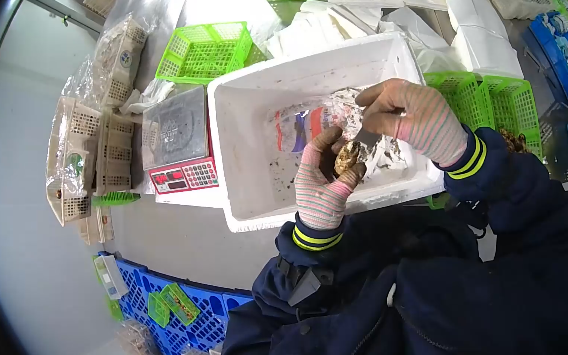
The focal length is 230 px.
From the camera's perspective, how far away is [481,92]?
16.27 inches

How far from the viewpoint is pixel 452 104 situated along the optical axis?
1.667 feet

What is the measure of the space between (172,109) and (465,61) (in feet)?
3.055

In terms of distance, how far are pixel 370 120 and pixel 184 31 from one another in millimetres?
813

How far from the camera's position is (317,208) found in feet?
0.870

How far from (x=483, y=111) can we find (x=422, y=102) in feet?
1.552

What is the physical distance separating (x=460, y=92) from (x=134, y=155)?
1.219 metres

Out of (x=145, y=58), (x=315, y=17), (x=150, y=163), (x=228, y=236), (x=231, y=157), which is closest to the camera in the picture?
(x=231, y=157)

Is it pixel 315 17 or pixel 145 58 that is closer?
pixel 315 17

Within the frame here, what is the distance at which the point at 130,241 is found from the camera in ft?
5.562

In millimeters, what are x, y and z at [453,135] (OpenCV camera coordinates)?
(172, -41, 182)

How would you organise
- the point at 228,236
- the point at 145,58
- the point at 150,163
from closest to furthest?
the point at 150,163 < the point at 145,58 < the point at 228,236

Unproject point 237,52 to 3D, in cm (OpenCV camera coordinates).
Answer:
(-14.9, -36.2, 59.2)

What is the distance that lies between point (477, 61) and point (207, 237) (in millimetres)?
1745

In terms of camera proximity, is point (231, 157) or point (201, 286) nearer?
point (231, 157)

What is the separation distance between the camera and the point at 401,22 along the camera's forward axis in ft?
1.762

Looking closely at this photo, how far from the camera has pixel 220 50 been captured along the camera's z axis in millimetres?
709

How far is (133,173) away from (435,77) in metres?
1.129

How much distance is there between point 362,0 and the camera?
55.8cm

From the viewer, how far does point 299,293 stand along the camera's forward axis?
0.839ft

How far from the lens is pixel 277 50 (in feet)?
2.100

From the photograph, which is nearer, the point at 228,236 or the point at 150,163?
the point at 150,163

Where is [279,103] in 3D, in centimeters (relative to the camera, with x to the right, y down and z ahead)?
(-1.5, -20.2, 60.7)
